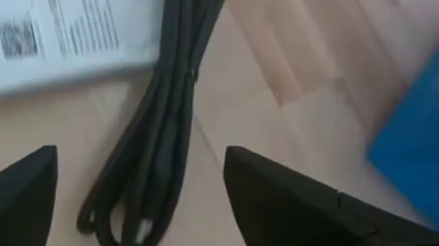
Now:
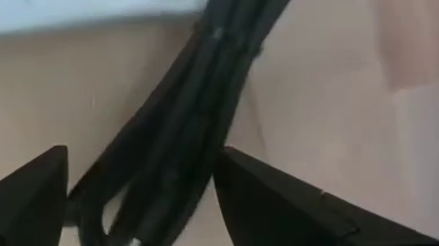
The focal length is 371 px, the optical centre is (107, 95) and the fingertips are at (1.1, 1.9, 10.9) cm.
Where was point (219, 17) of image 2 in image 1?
[170, 56]
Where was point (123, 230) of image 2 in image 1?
[133, 218]
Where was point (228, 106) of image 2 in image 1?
[187, 114]
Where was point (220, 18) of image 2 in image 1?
[171, 56]
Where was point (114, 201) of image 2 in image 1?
[118, 207]
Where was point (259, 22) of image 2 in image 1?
[193, 57]
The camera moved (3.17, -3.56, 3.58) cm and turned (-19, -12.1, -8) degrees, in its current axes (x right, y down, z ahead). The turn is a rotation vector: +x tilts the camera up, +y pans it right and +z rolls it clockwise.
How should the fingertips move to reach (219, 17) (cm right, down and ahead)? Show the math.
Same point in image 1: (170, 56)
Lens distortion: small
Corrected for the turn = (170, 56) rotated by (19, 12.1, 8) degrees = (281, -68)
Disparity in y = -68 - 17 = -85 px
Pixels from centre = -68 - 95 = -163 px
Depth = (focal length * move down - pixels from centre * move ahead) / disparity = (371 * (-3.56) - (-163) * 3.58) / (-85) = (-1320.76 - (-583.54)) / (-85) = -737.22 / (-85) = 8.7 cm
Right of the camera = (x - centre x) * depth / focal length = (219 - 107) * 8.7 / 371 = 2.6 cm
Down from the camera = (y - centre y) * depth / focal length = (17 - 95) * 8.7 / 371 = -1.8 cm
Offset = (right, down, depth) - fingertips = (2.6, -1.8, 8.7) - (1.1, 1.9, 10.9) = (1.5, -3.7, -2.2) cm
Would closing now pinch that exact spot? no
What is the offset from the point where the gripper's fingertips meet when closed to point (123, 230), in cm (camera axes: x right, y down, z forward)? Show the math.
Same point in image 1: (133, 218)
Lens distortion: small
Corrected for the turn = (133, 218) rotated by (19, 12.1, 8) degrees = (202, 100)
Disparity in y = 100 - 230 = -130 px
Pixels from centre = 100 - 95 = 5 px
Depth = (focal length * move down - pixels from centre * move ahead) / disparity = (371 * (-3.56) - 5 * 3.58) / (-130) = (-1320.76 - 17.9) / (-130) = -1338.66 / (-130) = 10.3 cm
Right of the camera = (x - centre x) * depth / focal length = (123 - 107) * 10.3 / 371 = 0.4 cm
Down from the camera = (y - centre y) * depth / focal length = (230 - 95) * 10.3 / 371 = 3.7 cm
Offset = (right, down, depth) - fingertips = (0.4, 3.7, 10.3) - (1.1, 1.9, 10.9) = (-0.7, 1.8, -0.6) cm
Would closing now pinch that exact spot? maybe
